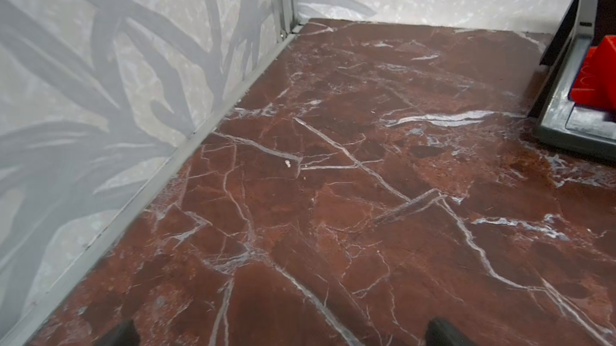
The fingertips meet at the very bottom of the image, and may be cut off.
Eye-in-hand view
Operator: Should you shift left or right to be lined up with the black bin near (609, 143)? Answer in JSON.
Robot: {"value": "right"}
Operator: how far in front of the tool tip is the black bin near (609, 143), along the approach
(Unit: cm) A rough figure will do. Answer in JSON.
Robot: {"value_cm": 11}
